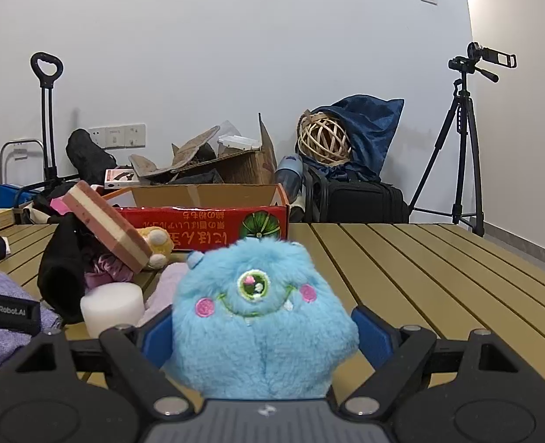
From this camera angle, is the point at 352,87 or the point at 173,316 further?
the point at 352,87

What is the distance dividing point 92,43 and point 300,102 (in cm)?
90.4

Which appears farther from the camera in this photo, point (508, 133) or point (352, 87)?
point (508, 133)

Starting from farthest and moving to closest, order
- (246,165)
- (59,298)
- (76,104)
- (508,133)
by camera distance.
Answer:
(508,133) → (76,104) → (246,165) → (59,298)

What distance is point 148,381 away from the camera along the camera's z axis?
0.062 metres

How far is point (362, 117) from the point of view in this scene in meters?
1.022

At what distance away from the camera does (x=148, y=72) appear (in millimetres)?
1109

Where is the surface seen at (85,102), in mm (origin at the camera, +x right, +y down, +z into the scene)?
(-767, -497, 1113)

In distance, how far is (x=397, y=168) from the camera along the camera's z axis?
1.259 m

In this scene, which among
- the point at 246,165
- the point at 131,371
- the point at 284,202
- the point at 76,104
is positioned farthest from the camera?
the point at 76,104

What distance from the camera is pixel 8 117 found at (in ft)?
3.524

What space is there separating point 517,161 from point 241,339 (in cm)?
196.8

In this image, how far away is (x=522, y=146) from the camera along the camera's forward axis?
54.45 inches

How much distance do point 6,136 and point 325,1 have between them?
1.517 meters

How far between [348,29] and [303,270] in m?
1.290

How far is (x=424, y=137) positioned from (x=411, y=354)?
136.2cm

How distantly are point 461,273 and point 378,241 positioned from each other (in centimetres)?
17.4

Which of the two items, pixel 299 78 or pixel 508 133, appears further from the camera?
pixel 508 133

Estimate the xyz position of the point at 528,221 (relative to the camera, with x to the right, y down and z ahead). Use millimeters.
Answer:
(1392, -13, 1367)

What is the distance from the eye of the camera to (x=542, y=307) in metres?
0.281

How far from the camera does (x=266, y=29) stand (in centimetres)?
109.7

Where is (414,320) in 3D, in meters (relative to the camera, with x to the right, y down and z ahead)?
(0.140, 0.096, 0.286)

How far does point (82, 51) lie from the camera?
1054 mm
